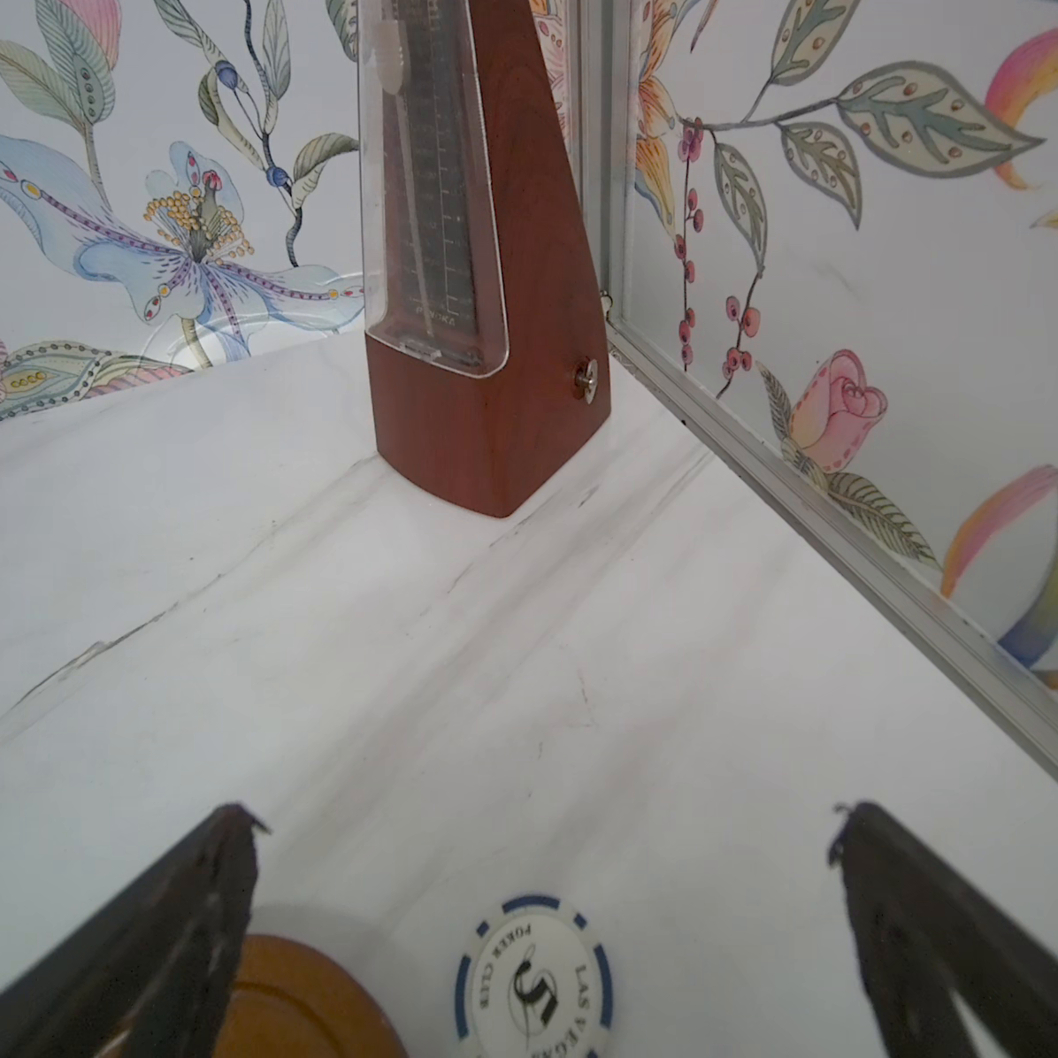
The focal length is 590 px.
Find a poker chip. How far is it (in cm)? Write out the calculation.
Location: (533, 985)
Endpoints: (457, 975), (609, 975)
Apparent size = 609 - 457 = 152 px
Real size: about 3.9 cm
Depth = focal length * real size / apparent size = 590 * 3.9 / 152 = 15.1 cm
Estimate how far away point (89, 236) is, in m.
0.384
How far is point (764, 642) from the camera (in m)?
0.220
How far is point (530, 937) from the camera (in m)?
0.158
